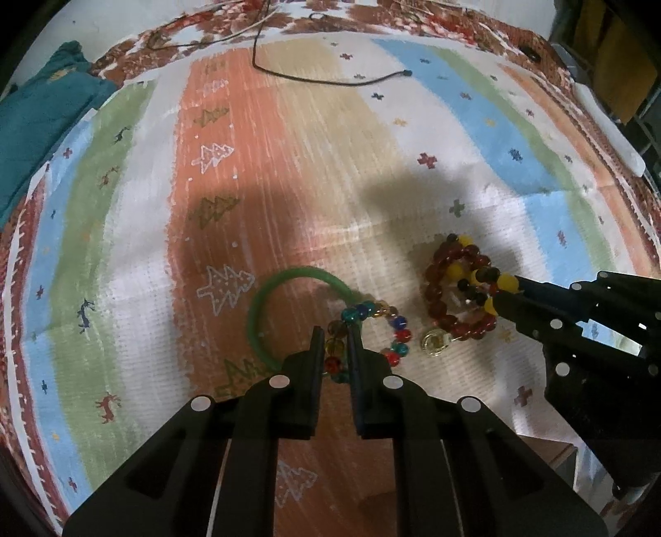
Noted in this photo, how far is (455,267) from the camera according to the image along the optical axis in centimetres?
17.3

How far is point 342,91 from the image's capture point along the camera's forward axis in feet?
0.789

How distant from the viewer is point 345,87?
0.800 feet

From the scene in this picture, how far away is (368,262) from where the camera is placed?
0.578ft

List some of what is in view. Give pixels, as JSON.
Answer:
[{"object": "multicolor bead bracelet", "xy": [399, 334]}]

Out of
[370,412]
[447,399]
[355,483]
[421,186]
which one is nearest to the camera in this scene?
[370,412]

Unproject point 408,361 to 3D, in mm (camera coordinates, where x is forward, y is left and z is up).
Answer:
(156, -49, -58)

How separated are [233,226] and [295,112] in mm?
143

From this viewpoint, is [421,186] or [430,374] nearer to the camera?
[430,374]

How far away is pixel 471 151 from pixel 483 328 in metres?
0.184

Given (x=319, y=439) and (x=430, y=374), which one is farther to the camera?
(x=430, y=374)

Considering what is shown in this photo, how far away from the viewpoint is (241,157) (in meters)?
0.198

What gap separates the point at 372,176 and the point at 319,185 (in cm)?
4.5

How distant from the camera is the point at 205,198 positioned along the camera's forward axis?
0.596 ft

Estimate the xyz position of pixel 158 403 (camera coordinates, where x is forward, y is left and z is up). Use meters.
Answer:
(0.127, 0.123, -0.091)

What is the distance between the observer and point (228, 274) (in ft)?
0.538

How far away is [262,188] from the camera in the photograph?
0.618ft

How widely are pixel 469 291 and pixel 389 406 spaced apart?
4.93 inches
